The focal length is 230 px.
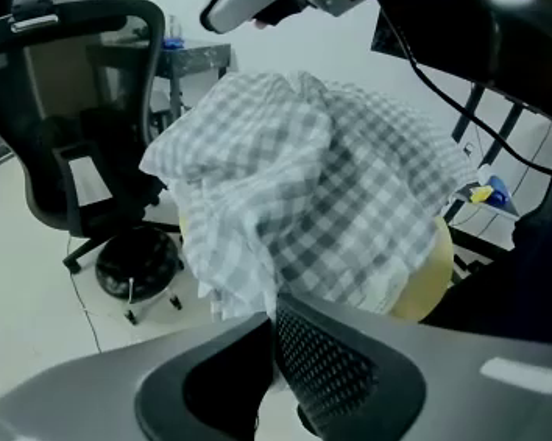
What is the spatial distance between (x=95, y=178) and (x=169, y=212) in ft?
2.50

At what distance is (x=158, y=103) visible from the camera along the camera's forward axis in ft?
2.60

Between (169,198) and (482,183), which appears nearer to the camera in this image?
(482,183)

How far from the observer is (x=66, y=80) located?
0.37 meters

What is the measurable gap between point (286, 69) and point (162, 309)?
1414 millimetres

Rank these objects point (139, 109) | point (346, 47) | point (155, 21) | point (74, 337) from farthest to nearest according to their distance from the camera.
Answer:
1. point (346, 47)
2. point (74, 337)
3. point (139, 109)
4. point (155, 21)

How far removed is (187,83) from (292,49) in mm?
870

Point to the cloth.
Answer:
(298, 183)

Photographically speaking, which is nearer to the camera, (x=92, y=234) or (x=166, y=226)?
(x=92, y=234)

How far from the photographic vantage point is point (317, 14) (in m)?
0.95

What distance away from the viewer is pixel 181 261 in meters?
1.10

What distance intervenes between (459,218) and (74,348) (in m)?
2.17

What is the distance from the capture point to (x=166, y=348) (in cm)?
7.0

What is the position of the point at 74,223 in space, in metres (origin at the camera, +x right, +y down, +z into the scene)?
(-0.621, 0.029, 0.598)

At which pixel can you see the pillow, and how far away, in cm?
(431,270), 39.1 cm

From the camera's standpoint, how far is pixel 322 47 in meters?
1.06

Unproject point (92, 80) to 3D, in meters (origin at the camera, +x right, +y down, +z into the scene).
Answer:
(-0.431, -0.315, 0.403)

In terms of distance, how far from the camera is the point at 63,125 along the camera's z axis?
1.515ft

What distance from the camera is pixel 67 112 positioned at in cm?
44.1
